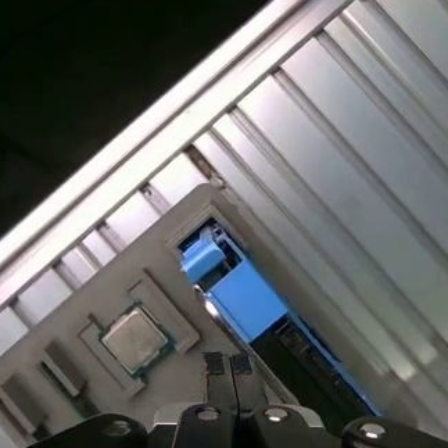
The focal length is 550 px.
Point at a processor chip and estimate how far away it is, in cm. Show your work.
Location: (133, 340)
Edges: (117, 319), (153, 361)
Span in pixels = √((153 - 117)² + (361 - 319)²) = 55 px
Physical span ≈ 3.6 cm
Distance = focal length × physical span / span in pixels = 550 × 3.6 / 55 = 36.0 cm
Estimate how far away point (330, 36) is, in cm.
37.6
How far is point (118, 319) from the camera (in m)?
0.35
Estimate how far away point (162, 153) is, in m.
0.38
